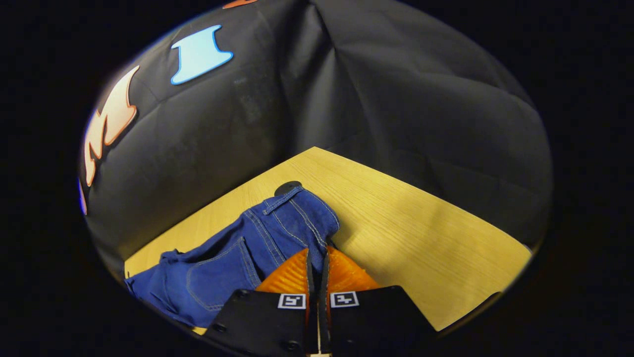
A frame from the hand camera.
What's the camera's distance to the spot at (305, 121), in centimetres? Close to 47.3 centimetres.
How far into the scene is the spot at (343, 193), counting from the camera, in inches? The depth is 10.3 inches.
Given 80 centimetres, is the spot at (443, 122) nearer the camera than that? Yes
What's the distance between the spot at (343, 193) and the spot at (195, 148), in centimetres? About 38.1 centimetres apart.
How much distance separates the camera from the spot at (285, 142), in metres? 0.464 metres, roughly.
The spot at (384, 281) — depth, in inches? Close to 4.9 inches.
